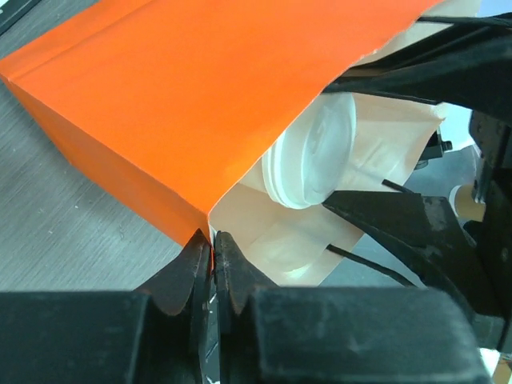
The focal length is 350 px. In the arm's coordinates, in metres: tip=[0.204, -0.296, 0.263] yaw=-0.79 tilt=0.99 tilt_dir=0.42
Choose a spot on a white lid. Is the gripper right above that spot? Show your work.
White lid: pixel (306, 160)
Spot straight below the gripper: (104, 215)
Gap right in the picture ≈ 0.073 m
Gap up in the picture ≈ 0.040 m
Picture right, in the arm's axes = (cos(yaw), sin(yaw)) = (cos(-0.79), sin(-0.79)) = (0.704, -0.710)
Picture up, in the arm's axes = (-sin(yaw), cos(yaw)) = (0.710, 0.704)
Move = gap right · picture right + gap up · picture up = 0.073 · (0.704, -0.710) + 0.040 · (0.710, 0.704) = (0.080, -0.024) m
Target = tip + move = (0.204, -0.296) + (0.080, -0.024) = (0.284, -0.320) m
Length of the move = √(0.080² + (-0.024)²) = 0.084 m
Lined up (within 0.02 m)? 0.084 ≥ 0.02, so no
